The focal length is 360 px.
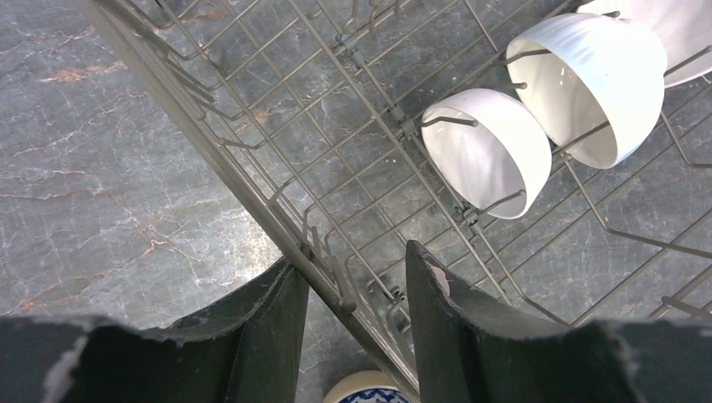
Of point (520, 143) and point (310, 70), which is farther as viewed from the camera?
point (310, 70)

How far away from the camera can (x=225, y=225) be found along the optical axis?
343mm

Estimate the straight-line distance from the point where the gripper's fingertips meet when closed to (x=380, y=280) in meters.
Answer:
0.226

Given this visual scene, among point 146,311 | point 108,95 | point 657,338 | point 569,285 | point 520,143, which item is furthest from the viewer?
point 569,285

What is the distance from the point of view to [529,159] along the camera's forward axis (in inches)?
9.39

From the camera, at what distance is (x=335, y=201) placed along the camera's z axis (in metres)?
0.354

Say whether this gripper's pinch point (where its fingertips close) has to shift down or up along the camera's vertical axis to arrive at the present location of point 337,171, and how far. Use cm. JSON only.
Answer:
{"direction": "up", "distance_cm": 4.9}

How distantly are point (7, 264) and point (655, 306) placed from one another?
665 mm

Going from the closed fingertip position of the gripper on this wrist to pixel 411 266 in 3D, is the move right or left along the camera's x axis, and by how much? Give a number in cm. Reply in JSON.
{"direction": "right", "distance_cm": 2.0}

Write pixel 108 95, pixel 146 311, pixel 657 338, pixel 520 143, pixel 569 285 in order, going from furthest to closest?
pixel 569 285
pixel 146 311
pixel 108 95
pixel 520 143
pixel 657 338

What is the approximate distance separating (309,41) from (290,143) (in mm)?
96

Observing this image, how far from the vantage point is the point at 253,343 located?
0.221 ft

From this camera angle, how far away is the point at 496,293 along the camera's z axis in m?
0.386

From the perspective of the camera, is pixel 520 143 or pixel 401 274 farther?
pixel 401 274

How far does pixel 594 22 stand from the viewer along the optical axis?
0.737 ft

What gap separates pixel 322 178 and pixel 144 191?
0.163 metres

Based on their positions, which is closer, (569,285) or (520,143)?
(520,143)

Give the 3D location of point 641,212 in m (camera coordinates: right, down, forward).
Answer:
(0.310, 0.011, 0.398)

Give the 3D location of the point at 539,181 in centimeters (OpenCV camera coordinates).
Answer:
(12.3, -1.5, 24.9)

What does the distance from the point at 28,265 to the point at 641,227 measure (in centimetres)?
61.9

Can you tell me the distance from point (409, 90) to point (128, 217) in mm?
290

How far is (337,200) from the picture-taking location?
354 mm

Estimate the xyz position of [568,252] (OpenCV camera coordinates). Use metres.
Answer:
(0.224, 0.054, 0.392)

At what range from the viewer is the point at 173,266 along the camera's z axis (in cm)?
34.1

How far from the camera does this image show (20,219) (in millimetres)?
320

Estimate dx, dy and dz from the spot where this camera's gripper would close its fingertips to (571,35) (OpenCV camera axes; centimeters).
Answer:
(13.4, -12.4, 7.6)

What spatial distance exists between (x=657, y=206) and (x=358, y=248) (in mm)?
338
